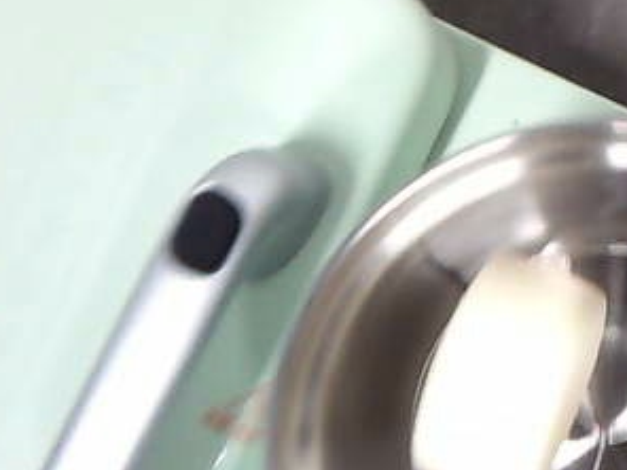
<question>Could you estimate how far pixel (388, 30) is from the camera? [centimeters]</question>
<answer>27.5</answer>
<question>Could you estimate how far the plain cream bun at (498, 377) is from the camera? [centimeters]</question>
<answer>21.4</answer>
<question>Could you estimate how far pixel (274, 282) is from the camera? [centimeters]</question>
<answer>27.7</answer>
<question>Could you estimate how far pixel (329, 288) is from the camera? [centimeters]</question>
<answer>21.2</answer>
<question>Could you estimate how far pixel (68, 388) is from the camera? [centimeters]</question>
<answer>29.3</answer>
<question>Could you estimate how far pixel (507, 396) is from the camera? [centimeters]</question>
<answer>21.3</answer>
